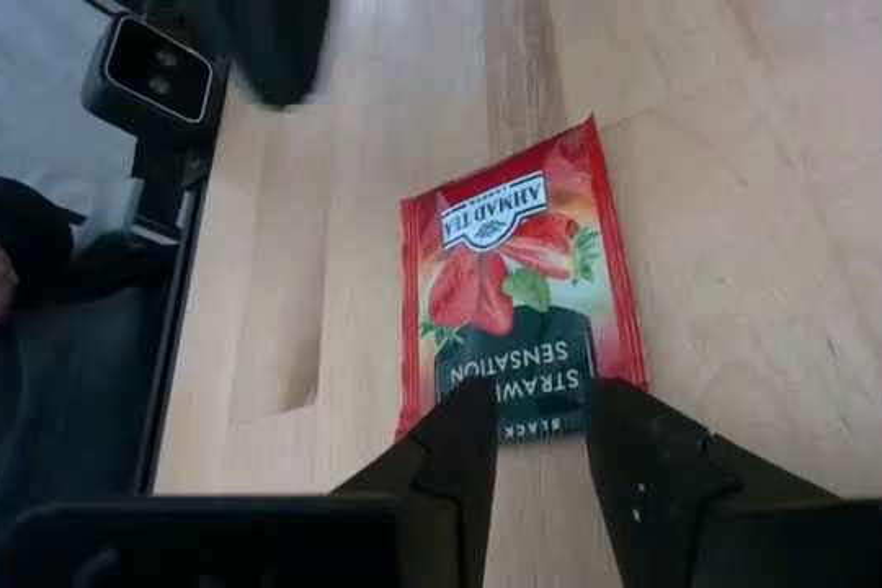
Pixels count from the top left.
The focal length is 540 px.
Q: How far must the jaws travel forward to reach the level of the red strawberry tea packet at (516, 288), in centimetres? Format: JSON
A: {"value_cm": 2.4}
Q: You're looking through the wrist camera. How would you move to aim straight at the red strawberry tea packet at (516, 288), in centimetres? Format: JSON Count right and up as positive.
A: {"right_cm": -0.5, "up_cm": 1.3}
